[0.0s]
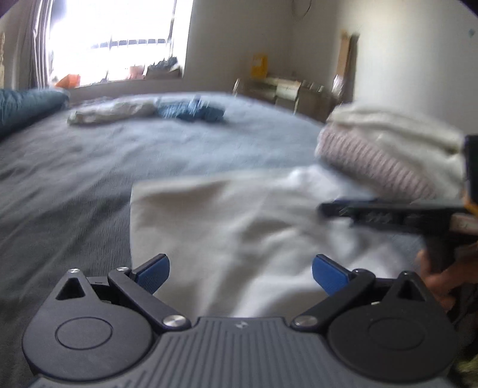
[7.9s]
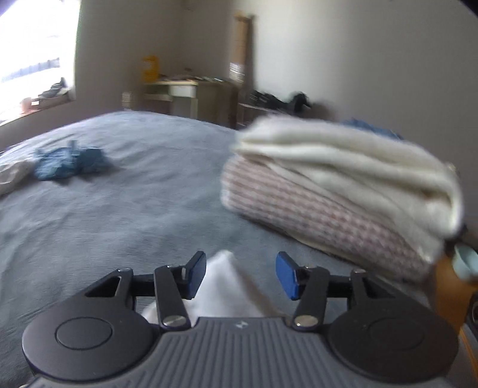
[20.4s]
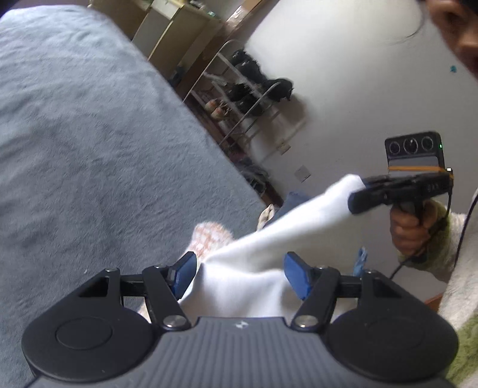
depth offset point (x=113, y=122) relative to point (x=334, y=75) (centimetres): -72.4
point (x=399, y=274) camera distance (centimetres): 117.8
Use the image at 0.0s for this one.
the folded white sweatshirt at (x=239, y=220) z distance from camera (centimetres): 21.4
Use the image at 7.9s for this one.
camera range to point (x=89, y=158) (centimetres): 46.0
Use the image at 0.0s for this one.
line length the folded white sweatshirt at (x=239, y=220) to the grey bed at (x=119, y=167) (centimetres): 27.0
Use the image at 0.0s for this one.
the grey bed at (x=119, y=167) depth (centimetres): 35.4
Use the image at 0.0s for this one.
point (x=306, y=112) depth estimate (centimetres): 180.8
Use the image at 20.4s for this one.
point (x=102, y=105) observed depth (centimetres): 35.9
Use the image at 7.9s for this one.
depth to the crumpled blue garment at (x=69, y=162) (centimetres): 43.7
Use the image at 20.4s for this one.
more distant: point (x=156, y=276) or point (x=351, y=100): point (x=351, y=100)
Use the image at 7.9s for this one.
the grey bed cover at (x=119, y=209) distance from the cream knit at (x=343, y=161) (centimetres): 35.4
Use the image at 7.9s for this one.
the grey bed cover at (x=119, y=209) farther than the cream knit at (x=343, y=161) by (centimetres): 13.9
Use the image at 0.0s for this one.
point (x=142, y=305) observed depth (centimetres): 6.9
